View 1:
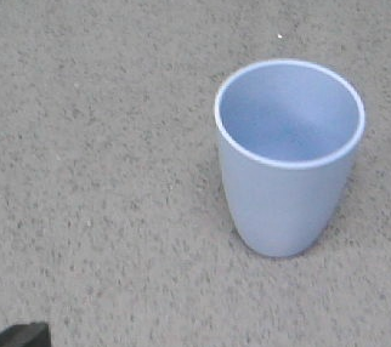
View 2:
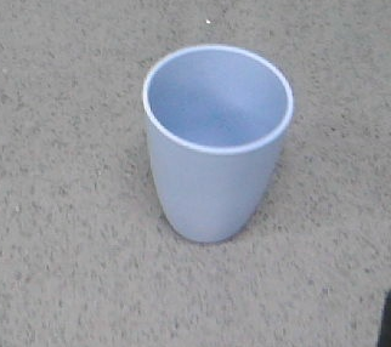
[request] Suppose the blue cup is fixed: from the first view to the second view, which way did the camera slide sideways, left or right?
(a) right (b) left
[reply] (a) right
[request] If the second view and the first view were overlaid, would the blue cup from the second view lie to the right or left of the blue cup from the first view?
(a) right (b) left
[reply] (b) left
